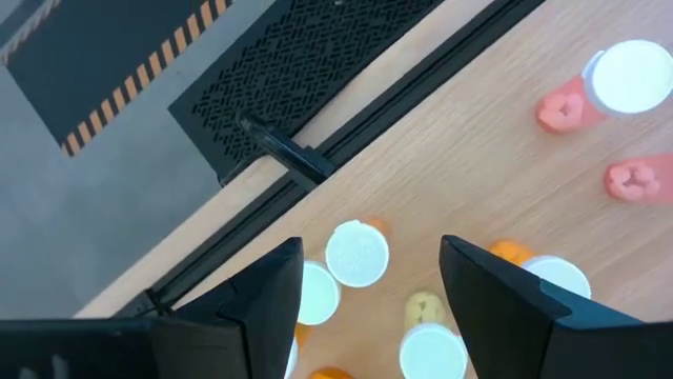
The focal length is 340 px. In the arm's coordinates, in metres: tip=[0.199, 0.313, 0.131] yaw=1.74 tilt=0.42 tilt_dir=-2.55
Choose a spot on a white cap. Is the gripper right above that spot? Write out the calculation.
White cap: pixel (355, 252)
Where the gripper would land: (379, 241)
Offset right in the image ≈ -0.010 m
Offset up in the image ≈ -0.004 m
Image right, in the arm's axes = (cos(yaw), sin(yaw)) = (cos(1.74), sin(1.74)) = (-0.168, 0.986)
Image up, in the arm's axes = (-sin(yaw), cos(yaw)) = (-0.986, -0.168)
Move = offset right · image right + offset up · image up = -0.010 · (-0.168, 0.986) + (-0.004) · (-0.986, -0.168) = (0.006, -0.009) m
Target = tip + move = (0.199, 0.313) + (0.006, -0.009) = (0.205, 0.304) m
Distance to move = √(0.006² + (-0.009)²) = 0.011 m
Lined up (within 0.02 m)? 0.011 < 0.02, so yes
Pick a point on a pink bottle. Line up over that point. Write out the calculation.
Pink bottle: pixel (623, 84)
Where the gripper would land: (379, 241)
Offset right in the image ≈ 0.089 m
Offset up in the image ≈ 0.059 m
Image right, in the arm's axes = (cos(yaw), sin(yaw)) = (cos(1.74), sin(1.74)) = (-0.168, 0.986)
Image up, in the arm's axes = (-sin(yaw), cos(yaw)) = (-0.986, -0.168)
Move = offset right · image right + offset up · image up = 0.089 · (-0.168, 0.986) + 0.059 · (-0.986, -0.168) = (-0.073, 0.078) m
Target = tip + move = (0.199, 0.313) + (-0.073, 0.078) = (0.126, 0.391) m
Distance to move = √((-0.073)² + 0.078²) = 0.107 m
Lined up to begin with (within 0.02 m)? 0.107 ≥ 0.02, so no
